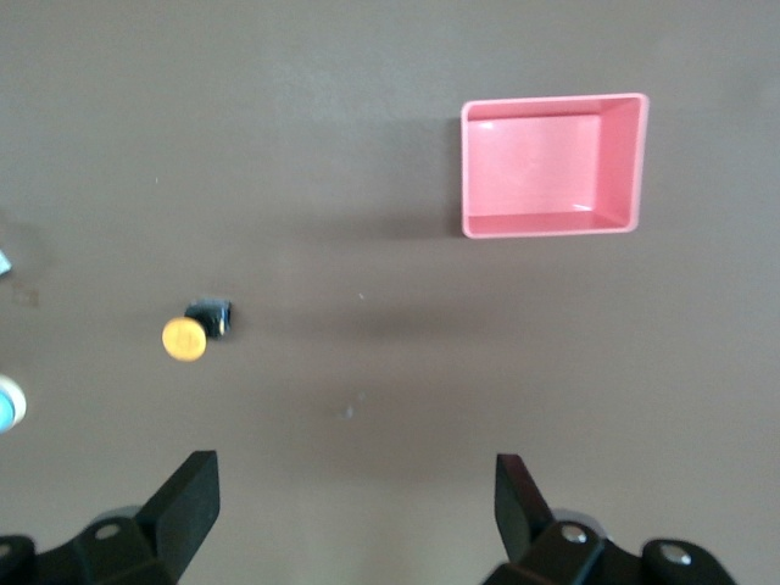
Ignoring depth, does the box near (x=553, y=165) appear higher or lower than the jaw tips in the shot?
Higher
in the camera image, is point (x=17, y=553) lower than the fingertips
Yes
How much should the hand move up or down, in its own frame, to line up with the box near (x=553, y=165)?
Up: 149 mm
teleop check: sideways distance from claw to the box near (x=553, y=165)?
Right: 168 mm
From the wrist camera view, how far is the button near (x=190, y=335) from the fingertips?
309 mm
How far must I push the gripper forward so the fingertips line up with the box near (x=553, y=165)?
304 mm
